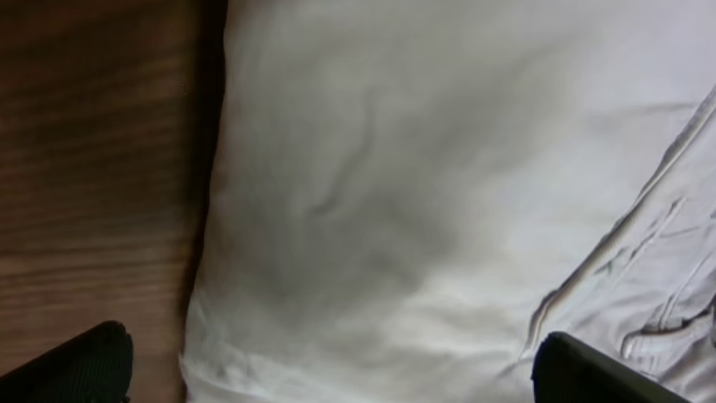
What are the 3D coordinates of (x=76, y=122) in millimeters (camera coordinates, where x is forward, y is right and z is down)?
(147, -96, -27)

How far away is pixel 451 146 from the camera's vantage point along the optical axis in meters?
0.17

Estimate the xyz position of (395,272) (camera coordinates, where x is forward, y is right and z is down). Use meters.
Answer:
(0.188, 0.015, 0.029)

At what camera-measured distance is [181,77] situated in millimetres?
148

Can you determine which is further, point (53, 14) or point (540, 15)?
point (540, 15)

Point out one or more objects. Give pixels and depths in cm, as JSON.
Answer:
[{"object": "wooden table", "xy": [32, 104], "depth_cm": 14.1}]

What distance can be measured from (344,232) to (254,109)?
0.06 metres

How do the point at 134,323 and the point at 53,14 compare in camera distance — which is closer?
the point at 53,14

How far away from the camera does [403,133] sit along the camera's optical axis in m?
0.16

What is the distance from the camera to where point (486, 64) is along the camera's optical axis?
15.8 cm

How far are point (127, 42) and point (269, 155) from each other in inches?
2.28

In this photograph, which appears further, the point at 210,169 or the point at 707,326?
the point at 707,326

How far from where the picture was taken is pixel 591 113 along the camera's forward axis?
0.576ft

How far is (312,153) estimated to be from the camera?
0.16 metres

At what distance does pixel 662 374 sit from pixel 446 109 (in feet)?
0.73

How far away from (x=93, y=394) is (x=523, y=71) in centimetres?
15.8

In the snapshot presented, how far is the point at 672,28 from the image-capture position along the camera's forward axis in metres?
0.17

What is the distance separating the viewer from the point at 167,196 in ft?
0.56
